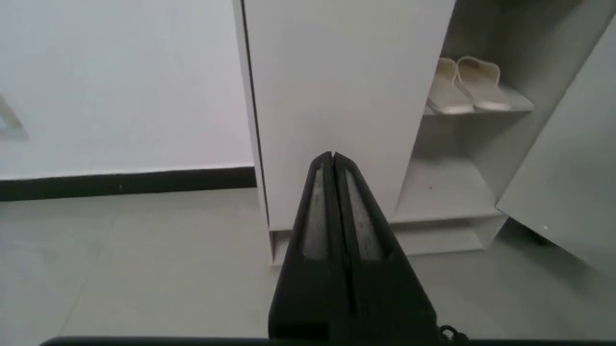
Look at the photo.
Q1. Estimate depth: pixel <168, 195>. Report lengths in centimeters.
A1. 88.9 centimeters

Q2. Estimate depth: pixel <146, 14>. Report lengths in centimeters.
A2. 60.4 centimeters

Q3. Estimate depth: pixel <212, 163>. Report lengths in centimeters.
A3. 85.0 centimeters

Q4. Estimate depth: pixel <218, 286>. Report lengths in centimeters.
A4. 70.7 centimeters

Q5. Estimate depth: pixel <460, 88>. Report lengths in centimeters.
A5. 60.5 centimeters

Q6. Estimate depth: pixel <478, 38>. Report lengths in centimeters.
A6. 70.6 centimeters

